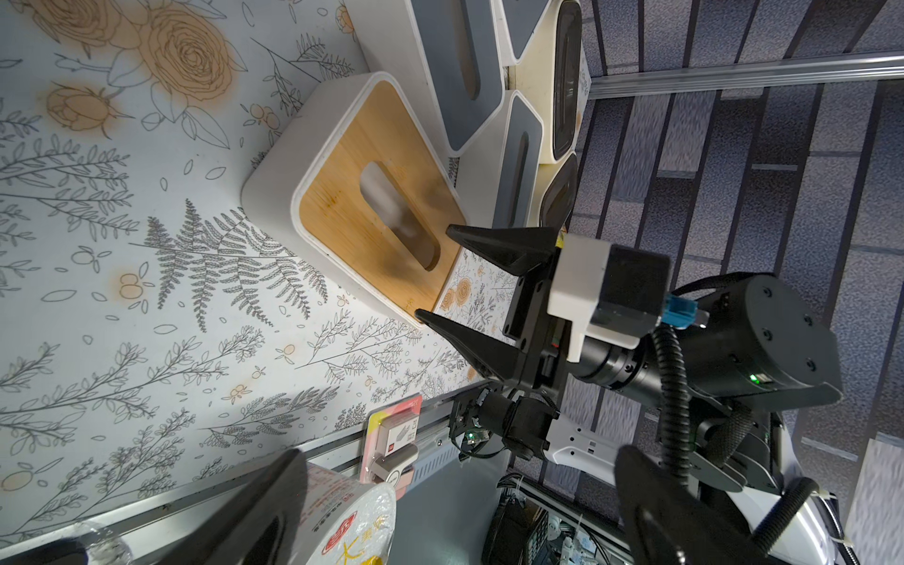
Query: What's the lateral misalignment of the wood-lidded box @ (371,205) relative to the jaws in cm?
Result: 6.3 to the left
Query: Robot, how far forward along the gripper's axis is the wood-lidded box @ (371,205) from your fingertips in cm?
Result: 17.0
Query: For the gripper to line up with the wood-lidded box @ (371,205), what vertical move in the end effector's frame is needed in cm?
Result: 2.9 up
